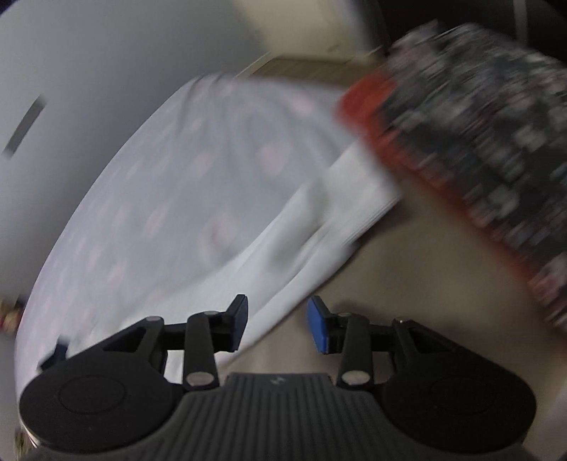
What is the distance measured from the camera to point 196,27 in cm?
129.7

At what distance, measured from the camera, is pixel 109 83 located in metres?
1.144

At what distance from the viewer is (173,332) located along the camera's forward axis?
3.40 inches

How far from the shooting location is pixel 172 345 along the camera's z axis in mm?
87

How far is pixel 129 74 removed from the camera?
47.13 inches

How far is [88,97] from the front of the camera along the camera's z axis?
1.100 meters

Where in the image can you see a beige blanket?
[407, 301]

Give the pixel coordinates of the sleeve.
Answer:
[319, 231]

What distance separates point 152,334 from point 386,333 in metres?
0.081

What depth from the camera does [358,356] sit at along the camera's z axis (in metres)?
0.069

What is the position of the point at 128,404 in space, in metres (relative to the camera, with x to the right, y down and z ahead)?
(-0.034, 0.036, 0.043)

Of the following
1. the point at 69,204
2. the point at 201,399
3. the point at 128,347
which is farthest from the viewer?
the point at 69,204

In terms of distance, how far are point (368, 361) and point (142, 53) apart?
187.7 cm

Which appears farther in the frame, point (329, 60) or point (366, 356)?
point (329, 60)

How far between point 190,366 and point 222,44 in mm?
2052

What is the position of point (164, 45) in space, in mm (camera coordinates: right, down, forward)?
(-770, -1258, 1238)

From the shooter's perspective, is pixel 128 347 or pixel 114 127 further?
pixel 114 127

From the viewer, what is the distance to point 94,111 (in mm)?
1171

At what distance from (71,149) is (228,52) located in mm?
1261
